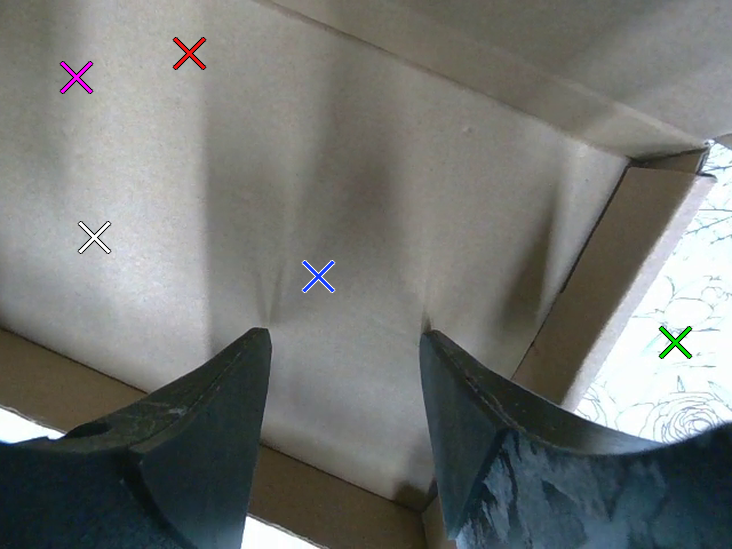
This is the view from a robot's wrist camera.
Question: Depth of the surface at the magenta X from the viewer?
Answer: 5.7 inches

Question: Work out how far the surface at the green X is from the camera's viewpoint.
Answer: 5.9 inches

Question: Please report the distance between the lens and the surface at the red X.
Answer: 5.5 inches

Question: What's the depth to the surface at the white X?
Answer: 6.1 inches

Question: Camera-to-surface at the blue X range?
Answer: 6.0 inches

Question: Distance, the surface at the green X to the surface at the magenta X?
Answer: 7.7 inches

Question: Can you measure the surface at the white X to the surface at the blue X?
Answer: 2.9 inches

